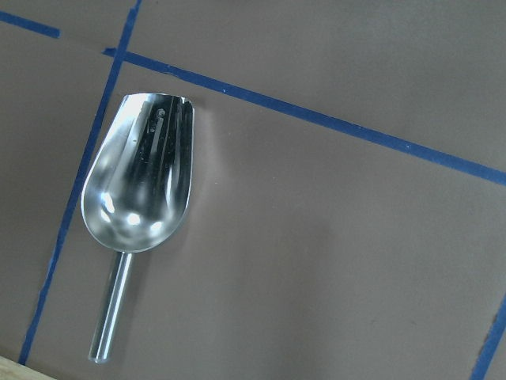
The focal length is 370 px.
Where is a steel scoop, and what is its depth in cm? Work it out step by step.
Pixel: (136, 191)
Endpoints: (81, 203), (163, 240)
Size in pixels = √((163 - 81)² + (240 - 203)²) = 90 px
True size ≈ 7.9 cm
Distance = focal length · true size / size in pixels = 370 · 7.9 / 90 = 32.5 cm
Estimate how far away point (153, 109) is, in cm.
33.6
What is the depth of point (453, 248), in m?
0.306
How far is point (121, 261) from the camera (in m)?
0.356
